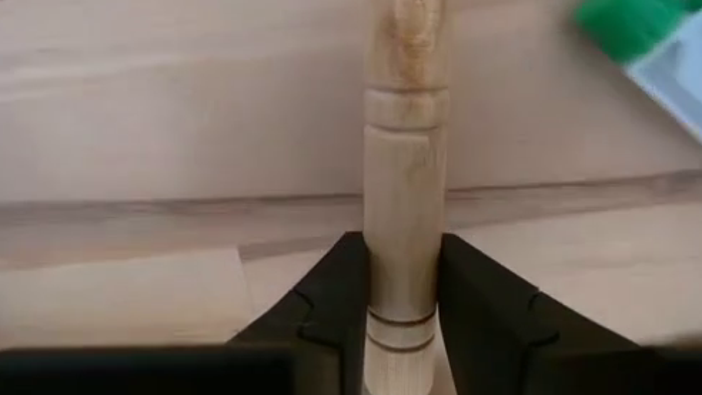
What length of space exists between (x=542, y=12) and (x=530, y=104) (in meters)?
0.021

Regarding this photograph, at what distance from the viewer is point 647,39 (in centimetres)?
9.0

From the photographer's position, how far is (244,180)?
0.387 ft

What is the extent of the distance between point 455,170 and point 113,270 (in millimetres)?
97

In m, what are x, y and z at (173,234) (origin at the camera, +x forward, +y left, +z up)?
(0.124, 0.047, -0.010)

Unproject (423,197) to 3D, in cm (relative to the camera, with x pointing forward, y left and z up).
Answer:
(8.9, -1.4, 0.0)

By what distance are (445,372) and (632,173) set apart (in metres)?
0.074

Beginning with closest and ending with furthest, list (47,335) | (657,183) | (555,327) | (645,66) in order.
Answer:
(555,327)
(645,66)
(657,183)
(47,335)

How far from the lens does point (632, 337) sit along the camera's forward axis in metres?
0.136

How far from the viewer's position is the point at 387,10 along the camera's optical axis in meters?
0.080

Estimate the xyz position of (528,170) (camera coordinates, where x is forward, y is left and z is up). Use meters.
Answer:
(0.116, -0.045, 0.007)

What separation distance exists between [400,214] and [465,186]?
0.034 meters

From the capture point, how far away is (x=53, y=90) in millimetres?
109

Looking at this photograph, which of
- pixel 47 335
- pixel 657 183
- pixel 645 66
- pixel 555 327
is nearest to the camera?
pixel 555 327

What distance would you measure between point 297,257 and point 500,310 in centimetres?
6.9

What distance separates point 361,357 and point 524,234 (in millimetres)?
61

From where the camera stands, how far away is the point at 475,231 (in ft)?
0.404

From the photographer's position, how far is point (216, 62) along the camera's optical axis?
0.348 ft

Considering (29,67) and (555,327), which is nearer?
(555,327)

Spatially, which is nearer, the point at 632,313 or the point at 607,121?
the point at 607,121

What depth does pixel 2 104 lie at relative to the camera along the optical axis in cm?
11.1

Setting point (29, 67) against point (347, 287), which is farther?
point (29, 67)

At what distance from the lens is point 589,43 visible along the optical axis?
103mm
